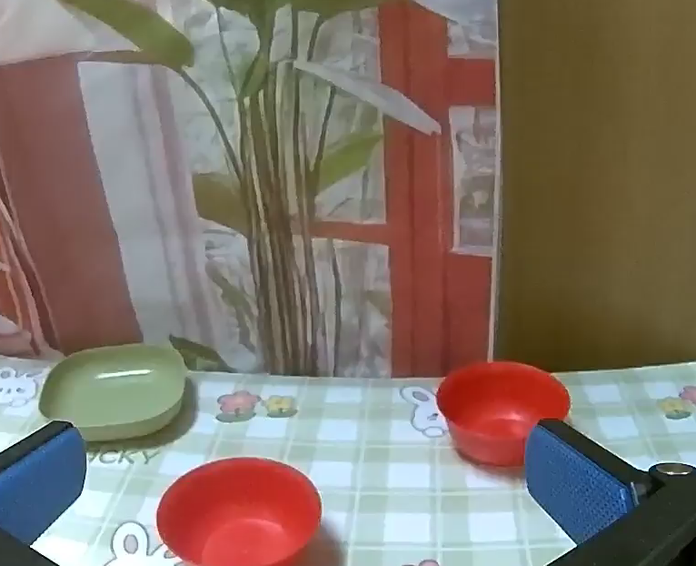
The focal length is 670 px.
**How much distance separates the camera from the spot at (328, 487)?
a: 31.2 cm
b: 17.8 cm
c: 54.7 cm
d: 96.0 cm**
c

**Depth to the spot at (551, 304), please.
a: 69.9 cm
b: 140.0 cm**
a

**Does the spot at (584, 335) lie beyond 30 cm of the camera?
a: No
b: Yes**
b

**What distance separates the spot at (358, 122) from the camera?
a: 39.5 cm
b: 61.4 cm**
b

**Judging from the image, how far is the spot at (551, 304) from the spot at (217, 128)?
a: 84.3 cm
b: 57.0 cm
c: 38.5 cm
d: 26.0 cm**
c

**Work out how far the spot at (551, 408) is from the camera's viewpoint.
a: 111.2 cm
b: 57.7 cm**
b

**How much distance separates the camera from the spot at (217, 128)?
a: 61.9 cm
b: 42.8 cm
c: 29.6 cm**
a

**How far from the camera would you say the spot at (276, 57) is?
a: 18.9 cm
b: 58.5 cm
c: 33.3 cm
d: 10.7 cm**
b

